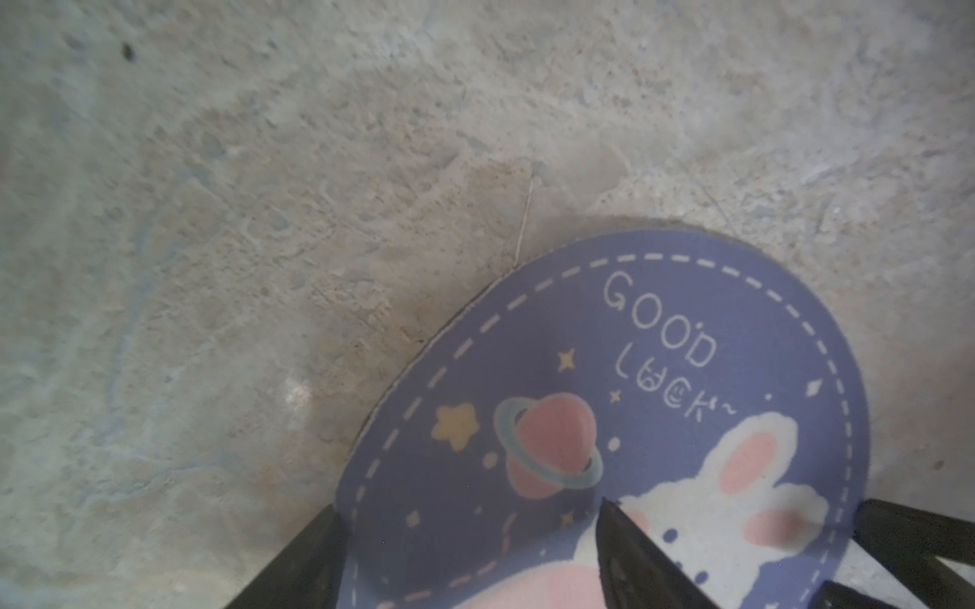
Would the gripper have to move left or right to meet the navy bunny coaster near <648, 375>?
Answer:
right
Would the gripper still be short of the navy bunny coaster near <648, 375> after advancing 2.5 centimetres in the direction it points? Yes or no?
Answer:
no
